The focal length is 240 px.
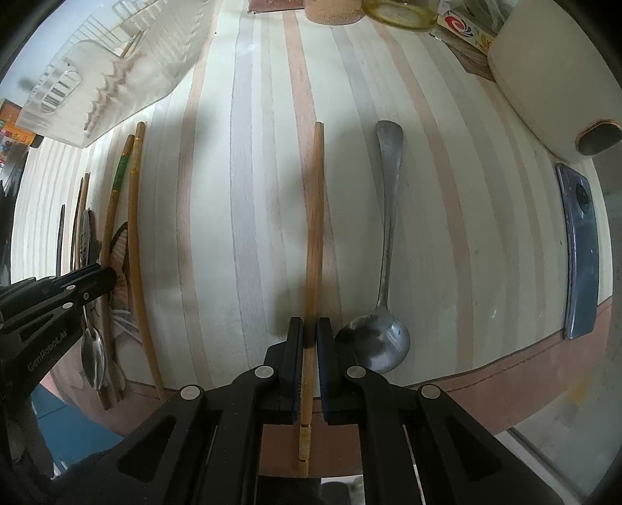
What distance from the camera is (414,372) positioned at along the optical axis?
11.8cm

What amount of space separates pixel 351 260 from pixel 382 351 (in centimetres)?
4.9

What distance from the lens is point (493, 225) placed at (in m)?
0.117

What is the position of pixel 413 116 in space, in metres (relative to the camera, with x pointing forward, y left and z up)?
(0.122, -0.065, 0.093)

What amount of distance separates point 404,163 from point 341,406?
0.125 meters

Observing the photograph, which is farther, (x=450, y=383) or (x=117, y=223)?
(x=117, y=223)

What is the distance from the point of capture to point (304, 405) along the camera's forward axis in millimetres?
117

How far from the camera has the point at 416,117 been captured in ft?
0.401

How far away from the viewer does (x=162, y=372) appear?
0.427ft

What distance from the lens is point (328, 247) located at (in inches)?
4.88

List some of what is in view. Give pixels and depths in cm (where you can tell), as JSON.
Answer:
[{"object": "plain chopstick", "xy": [314, 232], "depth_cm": 12.4}, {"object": "steel spoon", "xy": [384, 272], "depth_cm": 12.2}, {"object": "basket", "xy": [116, 74]}]

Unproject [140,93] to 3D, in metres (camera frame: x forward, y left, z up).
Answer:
(0.124, 0.144, 0.142)

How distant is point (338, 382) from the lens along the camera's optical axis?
0.071 m

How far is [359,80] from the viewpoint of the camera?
0.125m

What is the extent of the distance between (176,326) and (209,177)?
0.310 feet

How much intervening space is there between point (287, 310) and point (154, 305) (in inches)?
3.55
